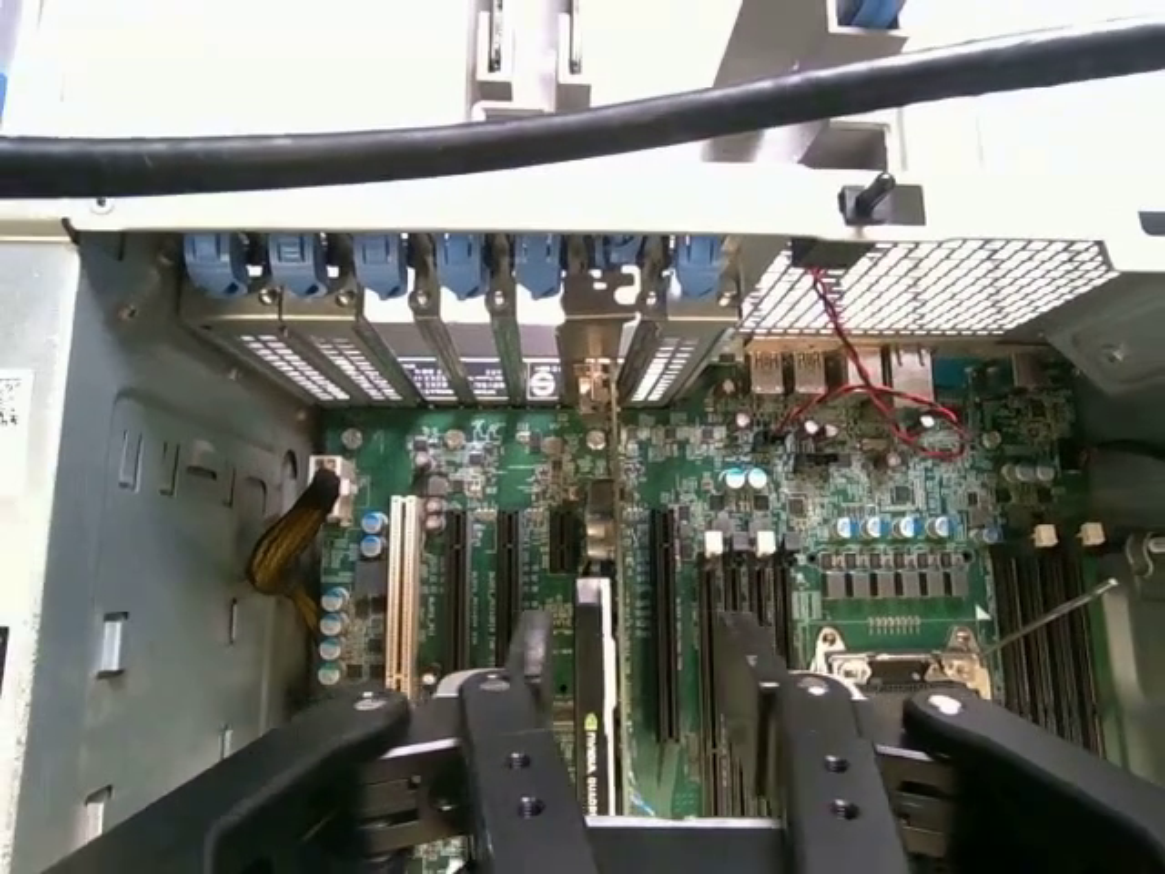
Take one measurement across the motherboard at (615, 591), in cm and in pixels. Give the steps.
Real size ≈ 31.5 cm
Endpoints: (321, 596), (1091, 583)
Apparent size = √((1091 - 321)² + (596 - 583)²) = 770 px
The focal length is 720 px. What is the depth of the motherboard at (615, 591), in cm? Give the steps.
Depth = focal length · real size / apparent size = 720 · 31.5 / 770 = 29.5 cm
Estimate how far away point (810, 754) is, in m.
0.089
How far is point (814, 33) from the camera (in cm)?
31.1
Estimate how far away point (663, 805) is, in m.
0.274
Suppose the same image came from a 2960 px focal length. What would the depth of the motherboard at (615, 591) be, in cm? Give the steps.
Depth = focal length · real size / apparent size = 2960 · 31.5 / 770 = 121.1 cm
